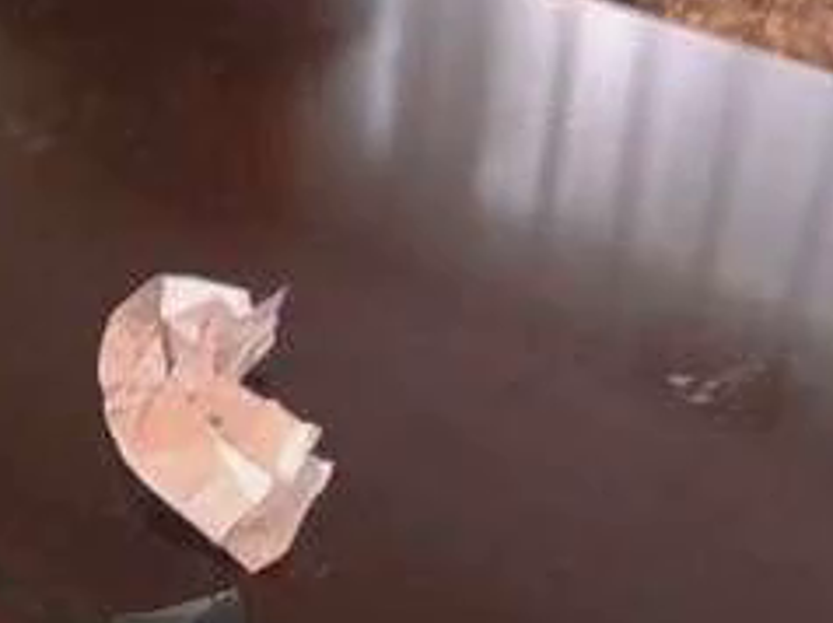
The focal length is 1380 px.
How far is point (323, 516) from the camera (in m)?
0.286
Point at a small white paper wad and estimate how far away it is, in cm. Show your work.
Position in the image: (211, 446)
Opposite edges: (121, 448), (276, 403)
Apparent span = sqrt((276 - 121)^2 + (448 - 403)^2) = 161 px
Actual span: about 3.4 cm
Depth = focal length * actual span / apparent span = 1380 * 3.4 / 161 = 29.1 cm
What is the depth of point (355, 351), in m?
0.337
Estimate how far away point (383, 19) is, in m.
0.513
